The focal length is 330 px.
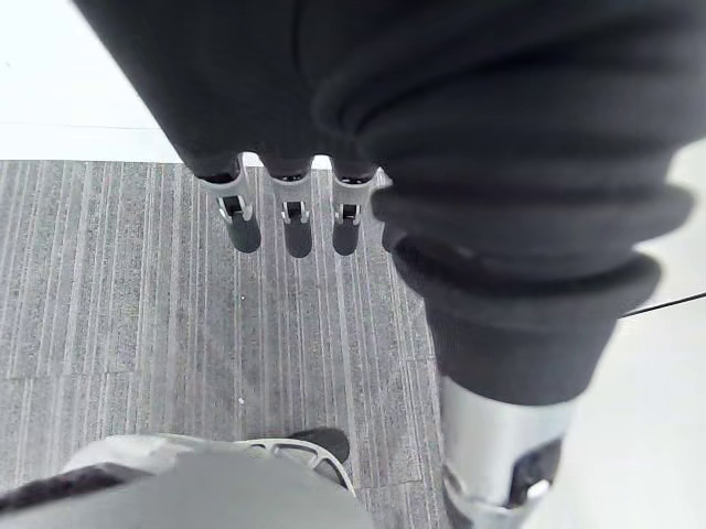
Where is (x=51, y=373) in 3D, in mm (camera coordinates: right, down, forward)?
(-475, 151, 506)

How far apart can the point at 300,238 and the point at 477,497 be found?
17.6 centimetres

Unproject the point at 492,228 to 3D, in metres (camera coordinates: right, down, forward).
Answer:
(0.020, -0.007, 0.053)

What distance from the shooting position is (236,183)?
0.149m

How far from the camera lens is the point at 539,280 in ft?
0.182

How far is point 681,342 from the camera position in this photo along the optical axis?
326 mm

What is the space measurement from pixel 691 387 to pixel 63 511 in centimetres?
47.6

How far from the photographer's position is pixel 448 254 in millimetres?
62

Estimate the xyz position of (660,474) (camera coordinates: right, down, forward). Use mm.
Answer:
(313, 212, 349)

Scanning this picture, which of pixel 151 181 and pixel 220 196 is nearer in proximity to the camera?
pixel 220 196

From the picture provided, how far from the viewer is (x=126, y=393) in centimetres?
51.5

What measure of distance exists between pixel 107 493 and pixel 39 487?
0.114 ft

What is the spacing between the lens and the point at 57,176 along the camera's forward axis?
586 mm

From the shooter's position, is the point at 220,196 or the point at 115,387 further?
the point at 115,387

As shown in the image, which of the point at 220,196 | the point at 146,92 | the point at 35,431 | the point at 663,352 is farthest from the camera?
the point at 35,431

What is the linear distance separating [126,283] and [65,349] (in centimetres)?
12.8

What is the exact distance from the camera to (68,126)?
0.580 meters

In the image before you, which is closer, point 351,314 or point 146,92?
point 146,92

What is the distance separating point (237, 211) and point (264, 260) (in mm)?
433

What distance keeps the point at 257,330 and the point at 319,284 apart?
0.130 meters

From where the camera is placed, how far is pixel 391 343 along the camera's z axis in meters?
0.604

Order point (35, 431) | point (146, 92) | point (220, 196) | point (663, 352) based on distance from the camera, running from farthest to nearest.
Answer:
1. point (35, 431)
2. point (663, 352)
3. point (220, 196)
4. point (146, 92)

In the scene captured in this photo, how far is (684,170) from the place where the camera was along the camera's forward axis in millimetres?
316
